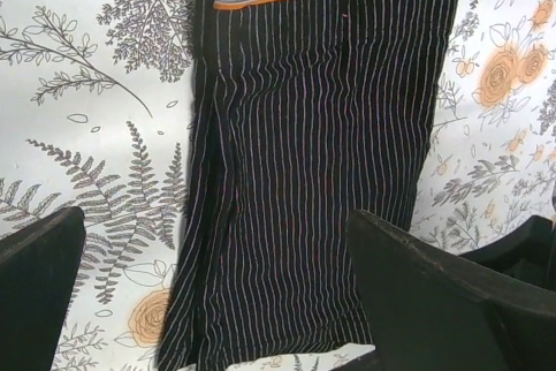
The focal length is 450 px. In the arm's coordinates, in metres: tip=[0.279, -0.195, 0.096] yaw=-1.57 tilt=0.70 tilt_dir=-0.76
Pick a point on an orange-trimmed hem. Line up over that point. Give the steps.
Orange-trimmed hem: at (221, 5)
Where the gripper would land: (133, 147)
Offset right in the image ~ 0.041 m
Offset up in the image ~ 0.063 m
Image right, in the arm's axes = (cos(yaw), sin(yaw)) = (cos(-1.57), sin(-1.57)) = (0.001, -1.000)
Image up, in the arm's axes = (-sin(yaw), cos(yaw)) = (1.000, 0.001)
Move = offset right * image right + offset up * image up = 0.041 * (0.001, -1.000) + 0.063 * (1.000, 0.001) = (0.063, -0.041) m
Goal = tip + move = (0.279, -0.195) + (0.063, -0.041) = (0.342, -0.236) m
Distance to move = sqrt(0.063**2 + (-0.041)**2) = 0.075 m
Lined up before moving (within 0.02 m)? 0.075 >= 0.02, so no
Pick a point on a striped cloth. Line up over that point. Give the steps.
Striped cloth: at (318, 67)
Where the gripper would land: (133, 147)
Offset right in the image ~ 0.098 m
Offset up in the image ~ 0.031 m
Image right, in the arm's axes = (cos(yaw), sin(yaw)) = (cos(-1.57), sin(-1.57)) = (0.001, -1.000)
Image up, in the arm's axes = (-sin(yaw), cos(yaw)) = (1.000, 0.001)
Move = offset right * image right + offset up * image up = 0.098 * (0.001, -1.000) + 0.031 * (1.000, 0.001) = (0.031, -0.098) m
Goal = tip + move = (0.279, -0.195) + (0.031, -0.098) = (0.310, -0.293) m
Distance to move = sqrt(0.031**2 + (-0.098)**2) = 0.103 m
Lined up before moving (within 0.02 m)? 0.103 >= 0.02, so no
